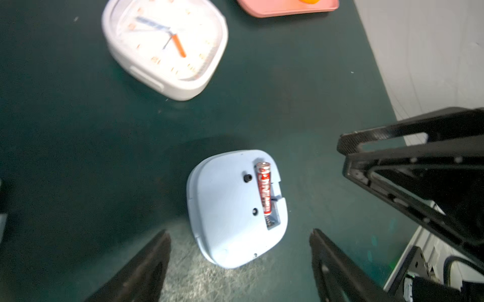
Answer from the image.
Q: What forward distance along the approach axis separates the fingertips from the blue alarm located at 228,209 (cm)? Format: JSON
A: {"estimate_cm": 3.9}
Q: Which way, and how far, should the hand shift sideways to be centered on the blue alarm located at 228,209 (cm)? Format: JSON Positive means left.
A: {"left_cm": 1.0}
